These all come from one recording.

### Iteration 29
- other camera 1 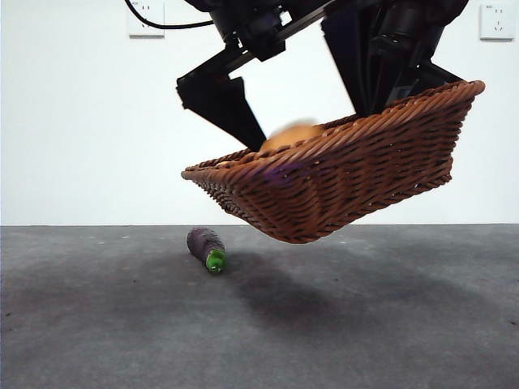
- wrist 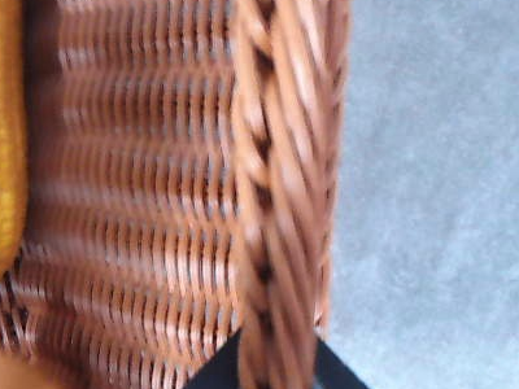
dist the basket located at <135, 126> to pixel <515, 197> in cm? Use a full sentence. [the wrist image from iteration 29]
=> From the basket located at <135, 126> to pixel <515, 197> it is 16.2 cm.
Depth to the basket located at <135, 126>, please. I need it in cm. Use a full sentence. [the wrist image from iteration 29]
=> The camera is separated from the basket located at <135, 126> by 19.5 cm.

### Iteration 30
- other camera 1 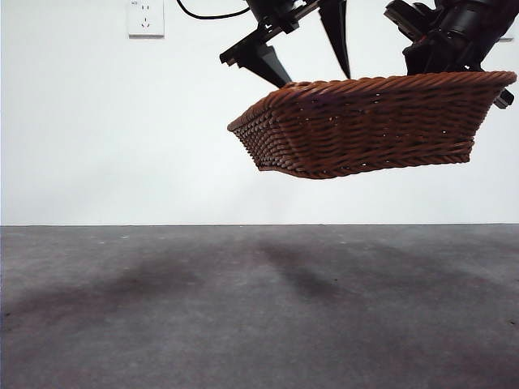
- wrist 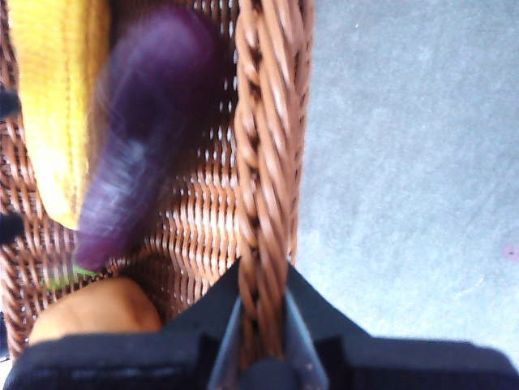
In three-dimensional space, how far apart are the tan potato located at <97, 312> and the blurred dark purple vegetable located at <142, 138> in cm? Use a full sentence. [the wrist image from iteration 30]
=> A straight line from the tan potato located at <97, 312> to the blurred dark purple vegetable located at <142, 138> would be 8.9 cm long.
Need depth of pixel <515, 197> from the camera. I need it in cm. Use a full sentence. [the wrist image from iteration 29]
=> The estimated depth of pixel <515, 197> from the camera is 24.8 cm.
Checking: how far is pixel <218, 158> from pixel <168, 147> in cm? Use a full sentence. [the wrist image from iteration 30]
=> Measured point to point, pixel <218, 158> and pixel <168, 147> are 2.3 cm apart.
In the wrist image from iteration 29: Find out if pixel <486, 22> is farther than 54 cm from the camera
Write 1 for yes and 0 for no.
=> 0
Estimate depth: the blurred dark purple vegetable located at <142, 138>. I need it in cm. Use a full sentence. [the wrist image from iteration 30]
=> Relative to the camera, the blurred dark purple vegetable located at <142, 138> sits at a depth of 15.3 cm.
